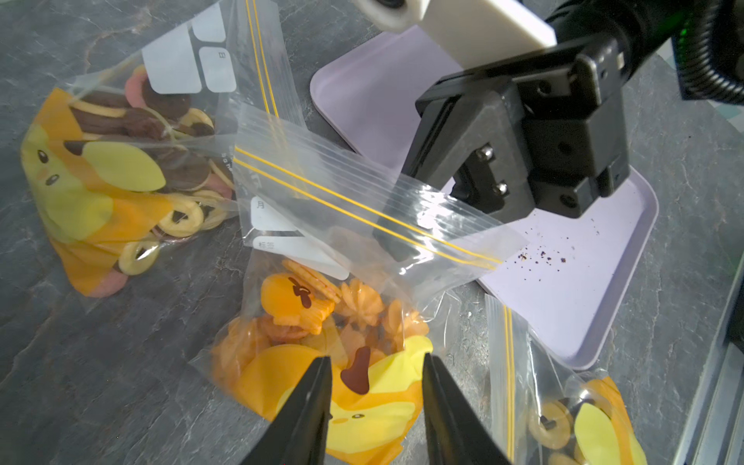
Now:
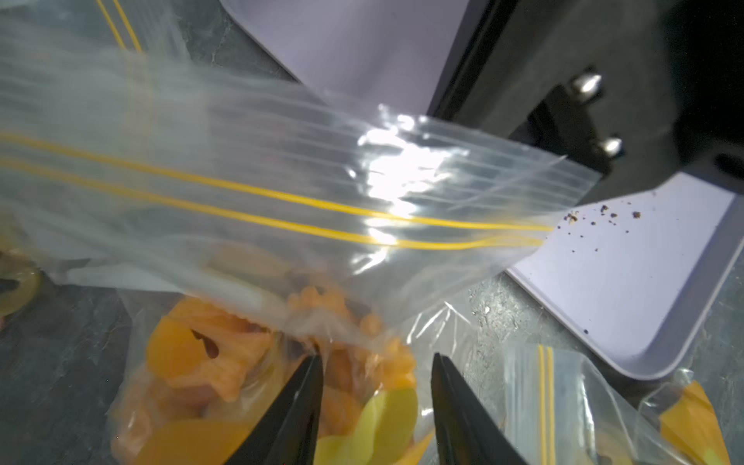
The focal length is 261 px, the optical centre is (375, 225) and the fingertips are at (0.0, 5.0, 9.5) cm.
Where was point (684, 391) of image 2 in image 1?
[602, 380]
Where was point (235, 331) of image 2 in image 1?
[321, 290]
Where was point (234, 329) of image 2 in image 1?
[320, 288]
